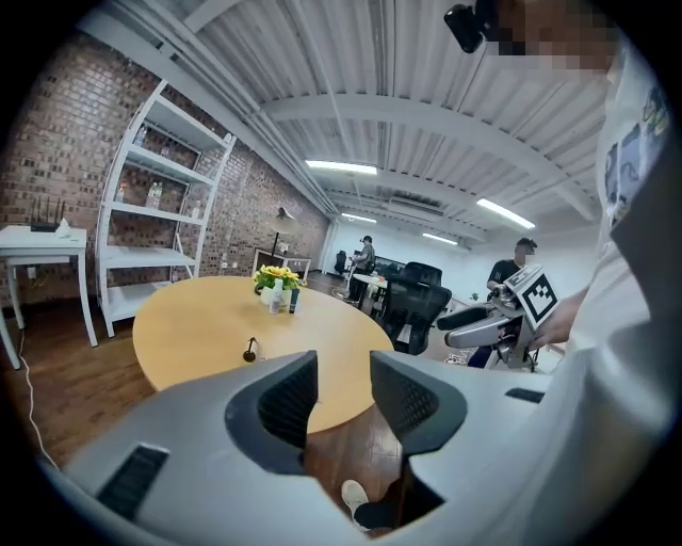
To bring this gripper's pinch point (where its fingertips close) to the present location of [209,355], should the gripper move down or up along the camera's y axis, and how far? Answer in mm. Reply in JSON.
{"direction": "down", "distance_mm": 153}

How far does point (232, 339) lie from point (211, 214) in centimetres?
242.0

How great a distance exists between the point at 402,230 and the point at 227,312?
214.44 inches

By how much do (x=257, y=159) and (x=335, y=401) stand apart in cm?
336.7

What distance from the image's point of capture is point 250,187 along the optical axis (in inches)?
95.25

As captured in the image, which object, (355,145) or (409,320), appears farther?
(355,145)

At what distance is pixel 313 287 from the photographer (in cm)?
425.4

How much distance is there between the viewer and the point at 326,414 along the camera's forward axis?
254 mm

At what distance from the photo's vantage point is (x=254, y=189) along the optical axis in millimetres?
2505

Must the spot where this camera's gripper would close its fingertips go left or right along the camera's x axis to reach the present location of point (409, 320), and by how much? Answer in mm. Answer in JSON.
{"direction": "right", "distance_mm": 537}

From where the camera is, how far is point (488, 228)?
3887 mm

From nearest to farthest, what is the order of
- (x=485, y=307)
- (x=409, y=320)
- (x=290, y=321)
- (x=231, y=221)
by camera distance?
(x=485, y=307)
(x=290, y=321)
(x=409, y=320)
(x=231, y=221)

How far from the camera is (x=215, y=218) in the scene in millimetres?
1969

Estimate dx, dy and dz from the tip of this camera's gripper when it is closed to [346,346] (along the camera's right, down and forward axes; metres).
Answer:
(-0.001, 0.221, 0.426)

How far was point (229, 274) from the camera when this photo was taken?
251.4cm

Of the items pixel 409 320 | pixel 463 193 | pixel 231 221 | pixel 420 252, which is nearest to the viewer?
pixel 409 320

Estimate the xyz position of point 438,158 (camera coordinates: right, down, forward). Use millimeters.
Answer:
(1530, -1805, 2110)

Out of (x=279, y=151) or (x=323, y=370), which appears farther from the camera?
(x=279, y=151)

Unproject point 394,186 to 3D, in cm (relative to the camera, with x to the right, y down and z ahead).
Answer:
(102.3, -169.4, 301.6)

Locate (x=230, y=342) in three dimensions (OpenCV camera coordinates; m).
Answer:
(-0.310, 0.202, 0.362)

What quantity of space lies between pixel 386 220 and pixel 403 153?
2949 millimetres

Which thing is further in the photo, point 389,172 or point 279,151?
point 389,172

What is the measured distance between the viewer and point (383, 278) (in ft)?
9.615

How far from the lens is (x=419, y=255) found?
5.133 metres

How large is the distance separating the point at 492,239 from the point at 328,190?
5316mm

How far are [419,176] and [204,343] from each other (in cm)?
380.0

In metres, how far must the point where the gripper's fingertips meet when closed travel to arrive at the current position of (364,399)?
0.329
